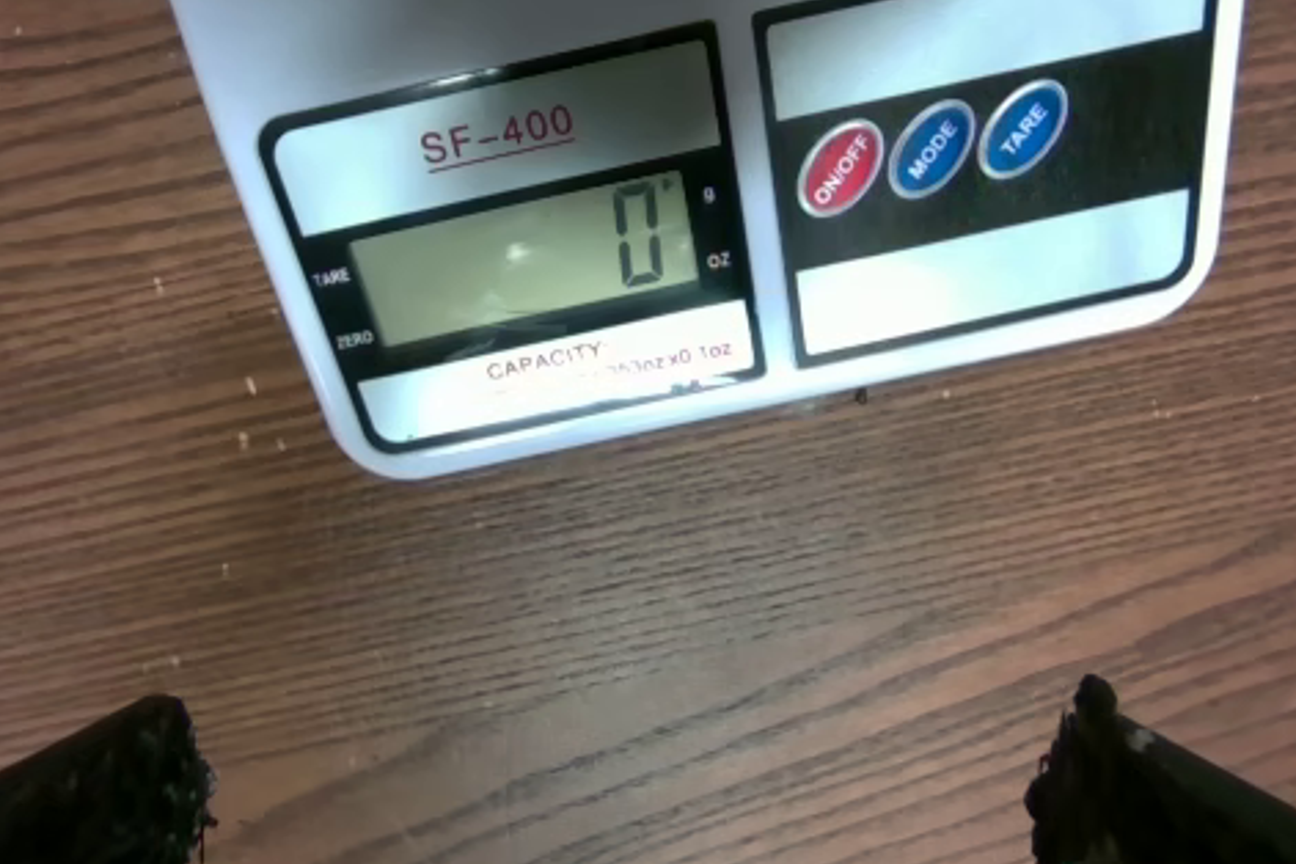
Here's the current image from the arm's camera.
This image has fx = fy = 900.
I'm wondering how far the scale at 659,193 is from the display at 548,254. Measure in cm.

Somewhere around 2.0cm.

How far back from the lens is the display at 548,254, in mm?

The depth is 141mm.

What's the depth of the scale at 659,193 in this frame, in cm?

It's 13.8cm away.

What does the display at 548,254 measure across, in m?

Probably around 0.018m.

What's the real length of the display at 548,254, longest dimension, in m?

0.052m end to end.

